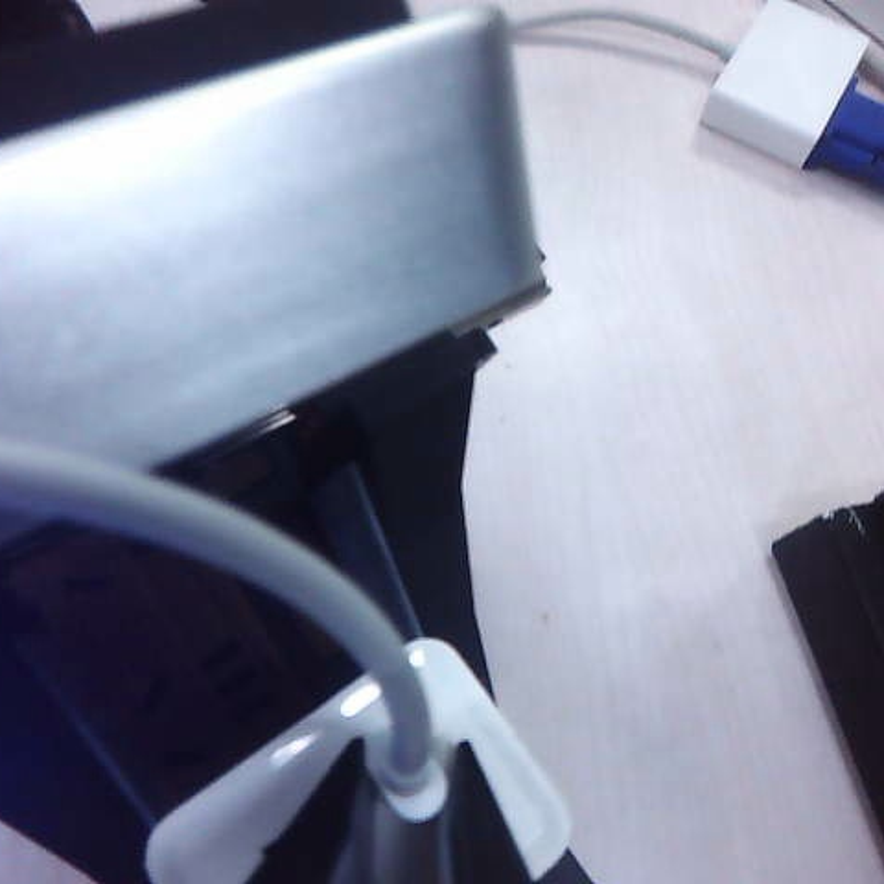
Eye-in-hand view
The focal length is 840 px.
(1) If a card slides sideways across the lens and the blue plug is still visible after the charger is hidden, which side did the card come from, right or left?
Solution: left
(2) If the camera swivels sideways, in which direction, left or right, does the charger get centred before it is lost?
Solution: left
